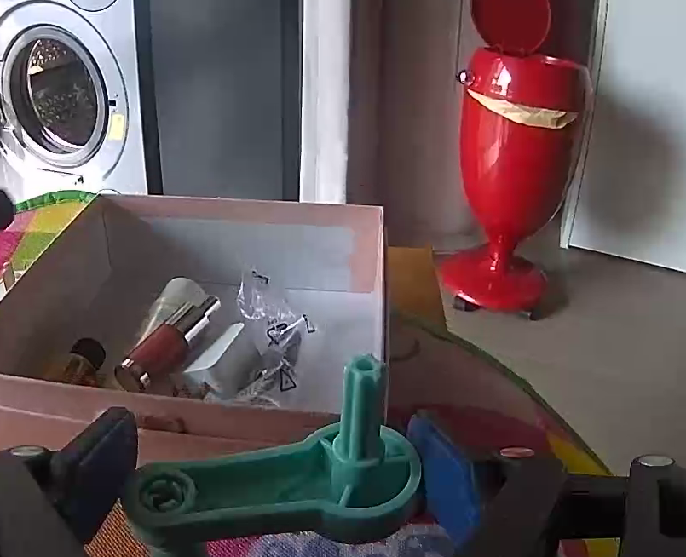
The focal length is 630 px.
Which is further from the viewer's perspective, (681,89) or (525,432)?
(681,89)

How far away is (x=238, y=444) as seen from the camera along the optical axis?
0.252m

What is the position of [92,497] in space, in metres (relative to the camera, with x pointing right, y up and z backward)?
(-0.042, -0.038, -0.097)

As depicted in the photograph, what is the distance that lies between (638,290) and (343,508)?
1593 millimetres

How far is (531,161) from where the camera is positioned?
3.827ft

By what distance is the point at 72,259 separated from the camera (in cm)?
37.7

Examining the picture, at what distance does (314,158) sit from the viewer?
1.303 m

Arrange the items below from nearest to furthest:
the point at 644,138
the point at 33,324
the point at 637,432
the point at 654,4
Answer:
the point at 33,324 < the point at 637,432 < the point at 654,4 < the point at 644,138

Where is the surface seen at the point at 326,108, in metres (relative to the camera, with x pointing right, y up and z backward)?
(-0.029, 0.337, -1.237)

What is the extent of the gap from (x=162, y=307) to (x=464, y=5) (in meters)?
1.158

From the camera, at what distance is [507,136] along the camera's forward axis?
1152 mm

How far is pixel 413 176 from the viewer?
1501mm

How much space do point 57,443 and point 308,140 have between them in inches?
42.75

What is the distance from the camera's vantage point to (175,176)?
143.3 cm

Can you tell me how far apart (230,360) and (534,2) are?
121.1 centimetres

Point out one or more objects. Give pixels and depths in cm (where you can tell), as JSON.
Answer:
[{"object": "box", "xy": [373, 241]}, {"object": "red bottle", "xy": [169, 343], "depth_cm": 32.5}, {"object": "washing machine", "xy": [66, 96], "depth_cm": 154.0}, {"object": "red bin", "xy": [510, 139], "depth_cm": 115.3}]

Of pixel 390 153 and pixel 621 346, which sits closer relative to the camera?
pixel 621 346

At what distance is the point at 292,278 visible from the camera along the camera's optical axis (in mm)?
433
